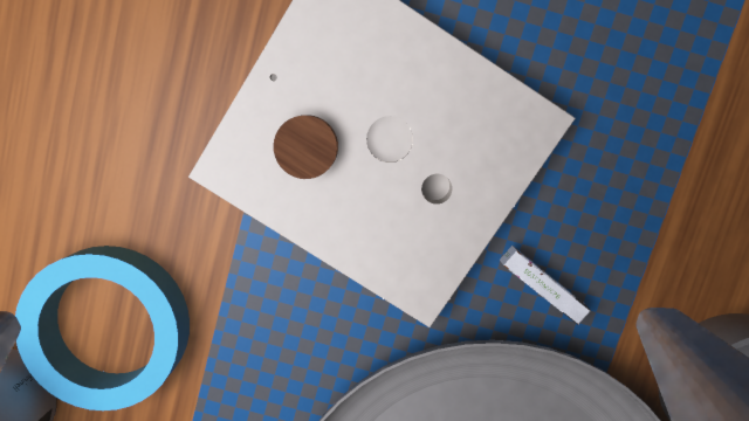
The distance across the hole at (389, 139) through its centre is 2.8 cm.
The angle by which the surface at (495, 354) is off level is 27 deg.
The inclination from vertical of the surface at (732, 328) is 2 deg.
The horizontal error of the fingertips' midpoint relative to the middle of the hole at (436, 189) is 4.4 cm.
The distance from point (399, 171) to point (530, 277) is 10.9 cm.
